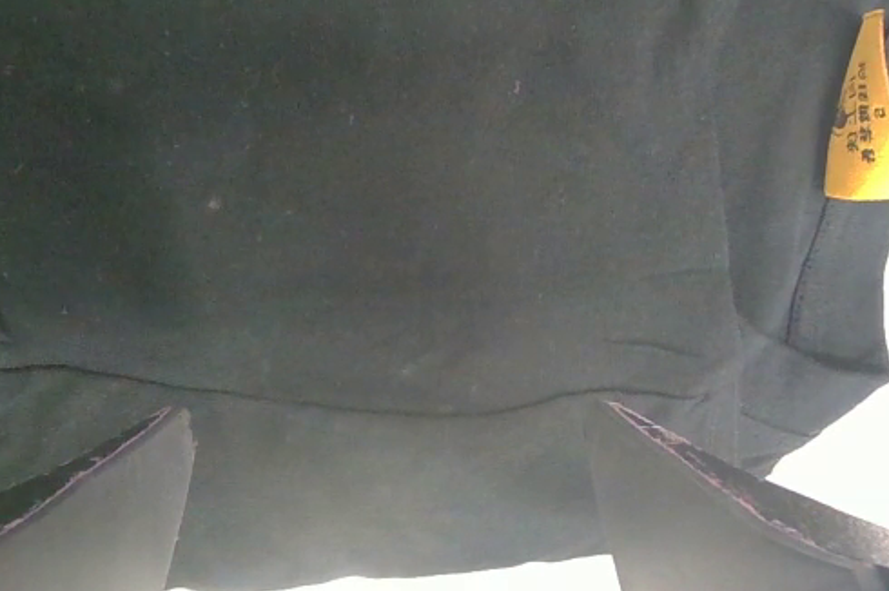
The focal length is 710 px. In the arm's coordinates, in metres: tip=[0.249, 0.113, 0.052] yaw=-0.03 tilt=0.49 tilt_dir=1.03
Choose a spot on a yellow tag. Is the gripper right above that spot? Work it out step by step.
Yellow tag: at (869, 167)
Spot straight below the gripper: (351, 345)
Error right in the image ≈ 0.131 m
Error up in the image ≈ 0.043 m
Image right, in the arm's axes = (cos(yaw), sin(yaw)) = (cos(-0.03), sin(-0.03)) = (1.000, -0.030)
Image up, in the arm's axes = (-sin(yaw), cos(yaw)) = (0.030, 1.000)
Move = error right · image right + error up · image up = 0.131 · (1.000, -0.030) + 0.043 · (0.030, 1.000) = (0.132, 0.039) m
Goal = tip + move = (0.249, 0.113) + (0.132, 0.039) = (0.381, 0.152) m
Distance to move = √(0.132² + 0.039²) = 0.138 m
Lined up (within 0.02 m)? 0.138 ≥ 0.02, so no
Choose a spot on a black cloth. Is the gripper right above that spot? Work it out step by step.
Black cloth: at (381, 184)
Spot straight below the gripper: (351, 345)
Error right in the image ≈ 0.008 m
Error up in the image ≈ 0.041 m
Image right, in the arm's axes = (cos(yaw), sin(yaw)) = (cos(-0.03), sin(-0.03)) = (1.000, -0.030)
Image up, in the arm's axes = (-sin(yaw), cos(yaw)) = (0.030, 1.000)
Move = error right · image right + error up · image up = 0.008 · (1.000, -0.030) + 0.041 · (0.030, 1.000) = (0.009, 0.041) m
Goal = tip + move = (0.249, 0.113) + (0.009, 0.041) = (0.258, 0.154) m
Distance to move = √(0.009² + 0.041²) = 0.042 m
Lined up (within 0.02 m)? 0.042 ≥ 0.02, so no
